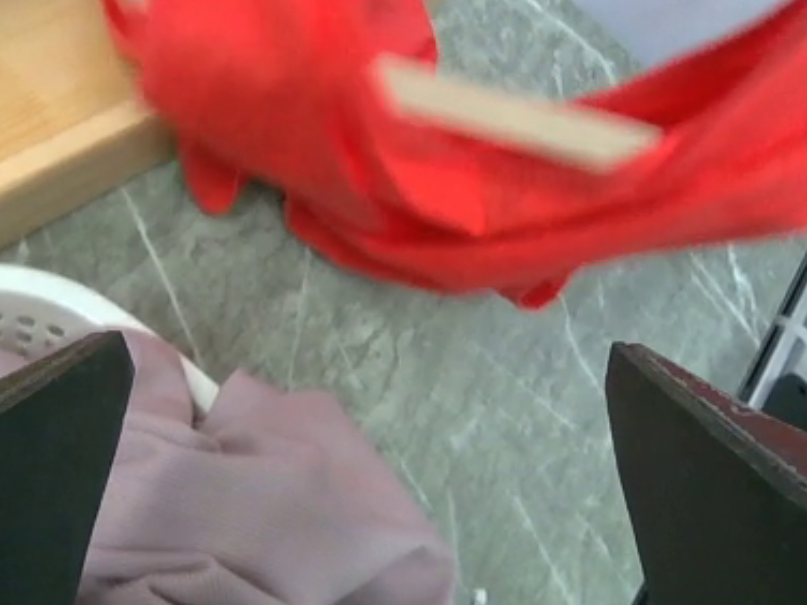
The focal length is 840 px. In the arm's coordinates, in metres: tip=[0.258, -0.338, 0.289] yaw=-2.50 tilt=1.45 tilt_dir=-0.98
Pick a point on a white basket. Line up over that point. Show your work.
White basket: pixel (26, 307)
Going straight down, the gripper lands at: (216, 521)
Error right in the picture ≈ -0.072 m
Error up in the picture ≈ 0.089 m
Picture right, in the arm's axes = (cos(yaw), sin(yaw)) = (cos(-2.50), sin(-2.50)) = (-0.801, -0.598)
Picture up, in the arm's axes = (-sin(yaw), cos(yaw)) = (0.598, -0.801)
Move = error right × picture right + error up × picture up = -0.072 × (-0.801, -0.598) + 0.089 × (0.598, -0.801) = (0.111, -0.028) m
Goal = tip + move = (0.258, -0.338) + (0.111, -0.028) = (0.369, -0.366) m
Distance to move = √(0.111² + (-0.028)²) = 0.114 m
Lined up to begin with (within 0.02 m)? 0.114 ≥ 0.02, so no
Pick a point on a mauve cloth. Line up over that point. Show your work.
Mauve cloth: pixel (265, 597)
Going straight down, the gripper lands at: (216, 521)
Error right in the picture ≈ 0.016 m
Error up in the picture ≈ -0.020 m
Picture right, in the arm's axes = (cos(yaw), sin(yaw)) = (cos(-2.50), sin(-2.50)) = (-0.801, -0.598)
Picture up, in the arm's axes = (-sin(yaw), cos(yaw)) = (0.598, -0.801)
Move = error right × picture right + error up × picture up = 0.016 × (-0.801, -0.598) + (-0.020) × (0.598, -0.801) = (-0.025, 0.006) m
Goal = tip + move = (0.258, -0.338) + (-0.025, 0.006) = (0.233, -0.332) m
Distance to move = √((-0.025)² + 0.006²) = 0.026 m
Lined up to begin with (within 0.02 m)? 0.026 ≥ 0.02, so no
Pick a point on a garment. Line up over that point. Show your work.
Garment: pixel (265, 26)
Going straight down, the gripper lands at: (216, 521)
Error right in the picture ≈ -0.008 m (measured parallel to the ground, though from here the point appears right of the landing spot)
Error up in the picture ≈ 0.188 m
Picture right, in the arm's axes = (cos(yaw), sin(yaw)) = (cos(-2.50), sin(-2.50)) = (-0.801, -0.598)
Picture up, in the arm's axes = (-sin(yaw), cos(yaw)) = (0.598, -0.801)
Move = error right × picture right + error up × picture up = -0.008 × (-0.801, -0.598) + 0.188 × (0.598, -0.801) = (0.119, -0.146) m
Goal = tip + move = (0.258, -0.338) + (0.119, -0.146) = (0.377, -0.484) m
Distance to move = √(0.119² + (-0.146)²) = 0.188 m
Lined up to begin with (within 0.02 m)? 0.188 ≥ 0.02, so no
